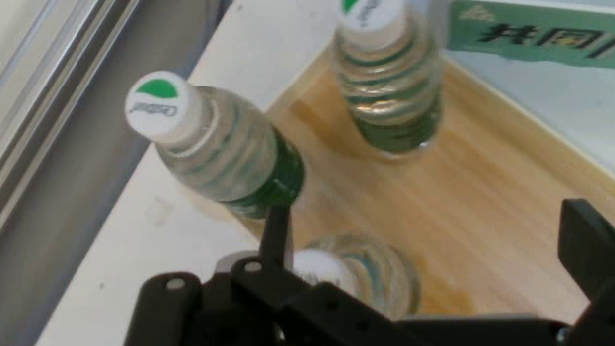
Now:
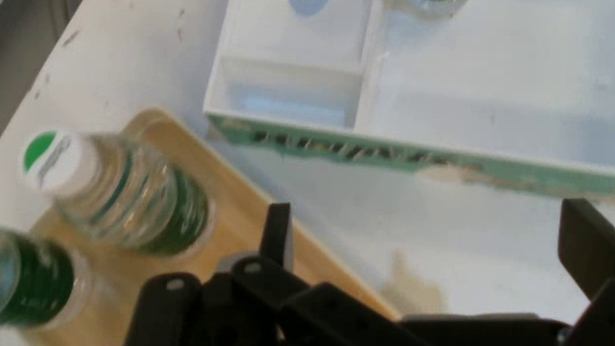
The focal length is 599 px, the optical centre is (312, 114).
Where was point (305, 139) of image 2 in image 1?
[554, 30]
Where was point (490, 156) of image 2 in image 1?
out of view
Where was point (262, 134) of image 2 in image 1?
[504, 27]
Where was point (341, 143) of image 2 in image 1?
[601, 32]
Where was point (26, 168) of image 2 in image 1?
[343, 11]
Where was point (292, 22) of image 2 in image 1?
out of view
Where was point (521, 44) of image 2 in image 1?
out of view
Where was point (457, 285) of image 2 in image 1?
out of view
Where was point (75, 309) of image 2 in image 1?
[302, 208]
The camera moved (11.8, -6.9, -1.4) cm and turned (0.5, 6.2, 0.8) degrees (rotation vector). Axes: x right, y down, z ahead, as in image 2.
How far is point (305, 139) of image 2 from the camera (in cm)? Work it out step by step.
Same point in image 1: (554, 30)
Lens distortion: small
Without the rotation = (554, 30) rotated by (-0.5, -6.2, -0.8) degrees = (480, 35)
Disparity in x = 480 - 305 = 175 px
Pixels from centre = 480 - 312 = 168 px
Depth = (focal length * move right - pixels from centre * move ahead) / disparity = (599 * 11.8 - 168 * (-1.4)) / 175 = (7068.2 - (-235.2)) / 175 = 7303.4 / 175 = 41.7 cm
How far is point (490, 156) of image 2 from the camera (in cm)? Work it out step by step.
Same point in image 1: out of view, so can't triangulate
Estimated depth ~ 36.9 cm
